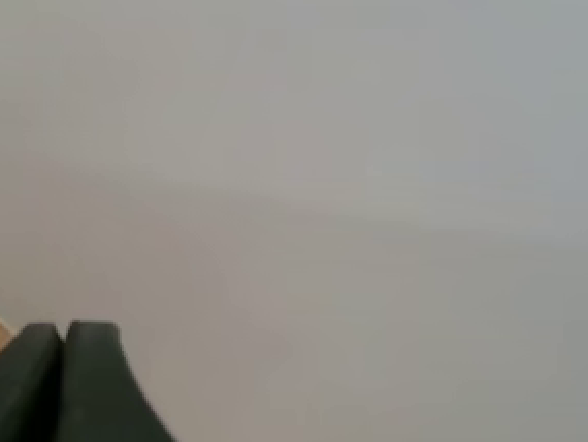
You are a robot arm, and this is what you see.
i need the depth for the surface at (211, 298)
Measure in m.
0.492
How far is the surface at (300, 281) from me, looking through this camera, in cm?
45.6
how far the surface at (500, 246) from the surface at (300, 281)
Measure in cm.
11.2
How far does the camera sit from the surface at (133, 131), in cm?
44.1
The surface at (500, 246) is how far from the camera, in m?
0.395
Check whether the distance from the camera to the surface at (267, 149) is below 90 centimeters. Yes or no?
yes
